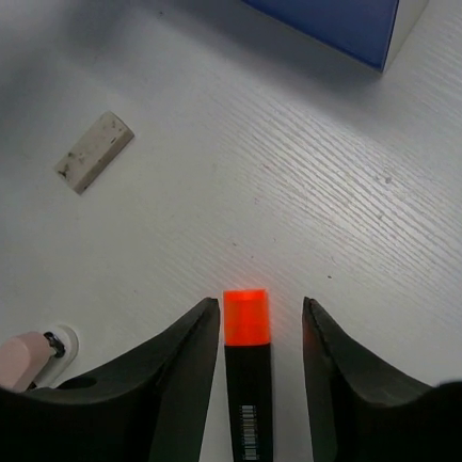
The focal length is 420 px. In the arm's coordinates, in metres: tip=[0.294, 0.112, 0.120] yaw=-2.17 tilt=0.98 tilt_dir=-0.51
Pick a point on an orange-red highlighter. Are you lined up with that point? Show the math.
Orange-red highlighter: pixel (248, 378)
Where the gripper would land, going straight down: (291, 305)
Error right in the image ≈ -0.023 m
Error up in the image ≈ -0.042 m
Image right, in the arm's axes = (cos(yaw), sin(yaw)) = (cos(-2.17), sin(-2.17)) = (-0.564, -0.826)
Image up, in the arm's axes = (-sin(yaw), cos(yaw)) = (0.826, -0.564)
Move = error right × image right + error up × image up = -0.023 × (-0.564, -0.826) + (-0.042) × (0.826, -0.564) = (-0.022, 0.043) m
New position = tip + move = (0.294, 0.112) + (-0.022, 0.043) = (0.272, 0.155) m
Length of the move = √((-0.022)² + 0.043²) = 0.048 m
Lined up (within 0.02 m)? 0.048 ≥ 0.02, so no
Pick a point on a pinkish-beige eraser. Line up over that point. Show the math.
Pinkish-beige eraser: pixel (22, 360)
Where the gripper would land, going straight down: (291, 305)
Error right in the image ≈ -0.149 m
Error up in the image ≈ -0.032 m
Image right, in the arm's axes = (cos(yaw), sin(yaw)) = (cos(-2.17), sin(-2.17)) = (-0.564, -0.826)
Image up, in the arm's axes = (-sin(yaw), cos(yaw)) = (0.826, -0.564)
Move = error right × image right + error up × image up = -0.149 × (-0.564, -0.826) + (-0.032) × (0.826, -0.564) = (0.058, 0.141) m
New position = tip + move = (0.294, 0.112) + (0.058, 0.141) = (0.352, 0.253) m
Length of the move = √(0.058² + 0.141²) = 0.152 m
Lined up to begin with (within 0.02 m)? 0.152 ≥ 0.02, so no
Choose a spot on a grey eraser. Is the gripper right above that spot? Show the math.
Grey eraser: pixel (94, 153)
Where the gripper would land, going straight down: (291, 305)
Error right in the image ≈ -0.127 m
Error up in the image ≈ 0.096 m
Image right, in the arm's axes = (cos(yaw), sin(yaw)) = (cos(-2.17), sin(-2.17)) = (-0.564, -0.826)
Image up, in the arm's axes = (-sin(yaw), cos(yaw)) = (0.826, -0.564)
Move = error right × image right + error up × image up = -0.127 × (-0.564, -0.826) + 0.096 × (0.826, -0.564) = (0.151, 0.051) m
New position = tip + move = (0.294, 0.112) + (0.151, 0.051) = (0.445, 0.163) m
Length of the move = √(0.151² + 0.051²) = 0.159 m
Lined up (within 0.02 m)? 0.159 ≥ 0.02, so no
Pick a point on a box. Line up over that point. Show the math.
Box: pixel (347, 24)
Where the gripper would land, going straight down: (291, 305)
Error right in the image ≈ 0.034 m
Error up in the image ≈ 0.154 m
Image right, in the arm's axes = (cos(yaw), sin(yaw)) = (cos(-2.17), sin(-2.17)) = (-0.564, -0.826)
Image up, in the arm's axes = (-sin(yaw), cos(yaw)) = (0.826, -0.564)
Move = error right × image right + error up × image up = 0.034 × (-0.564, -0.826) + 0.154 × (0.826, -0.564) = (0.108, -0.115) m
New position = tip + move = (0.294, 0.112) + (0.108, -0.115) = (0.402, -0.003) m
Length of the move = √(0.108² + (-0.115)²) = 0.158 m
Lined up to begin with (within 0.02 m)? 0.158 ≥ 0.02, so no
